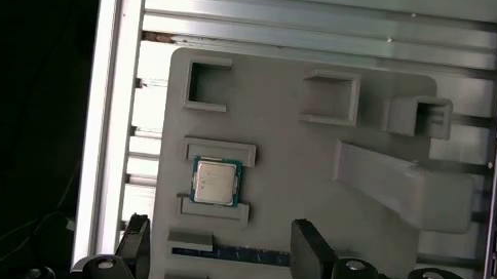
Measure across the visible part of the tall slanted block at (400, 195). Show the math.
True size: about 2.8 cm
Opposite edges: (396, 214), (409, 161)
Size in pixels = sqrt((409 - 396)^2 + (214 - 161)^2) = 55 px
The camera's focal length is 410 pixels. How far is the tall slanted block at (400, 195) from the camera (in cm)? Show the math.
Depth = focal length * true size / size in pixels = 410 * 2.8 / 55 = 20.9 cm
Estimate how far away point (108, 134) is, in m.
0.340
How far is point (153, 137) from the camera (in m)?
0.339
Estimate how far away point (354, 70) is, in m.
0.331
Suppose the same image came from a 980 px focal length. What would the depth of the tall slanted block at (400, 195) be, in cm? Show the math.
Depth = focal length * true size / size in pixels = 980 * 2.8 / 55 = 49.9 cm
